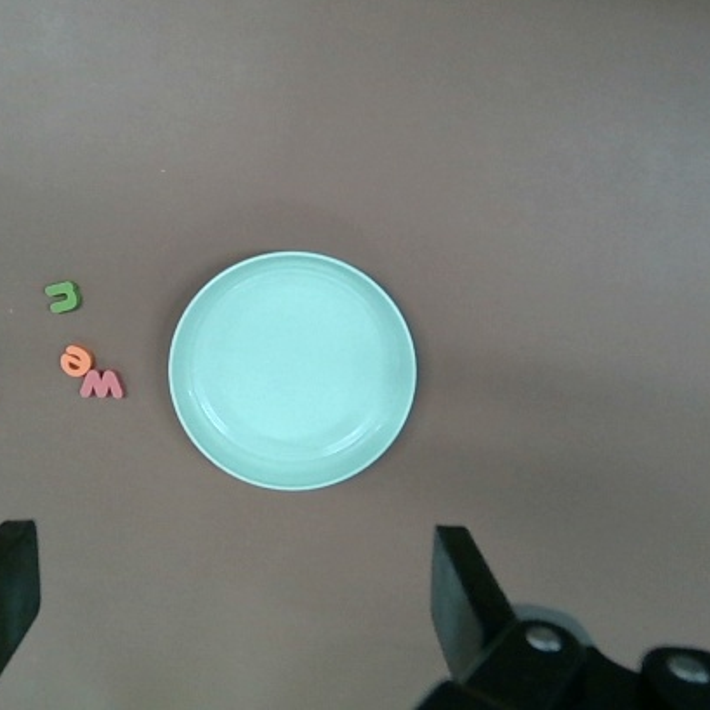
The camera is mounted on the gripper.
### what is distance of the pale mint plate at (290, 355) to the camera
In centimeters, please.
55.9 centimetres

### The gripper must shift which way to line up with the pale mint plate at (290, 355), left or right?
right

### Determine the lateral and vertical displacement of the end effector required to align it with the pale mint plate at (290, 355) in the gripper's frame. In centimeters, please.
right by 1.9 centimetres, down by 3.5 centimetres

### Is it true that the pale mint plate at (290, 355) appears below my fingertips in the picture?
no

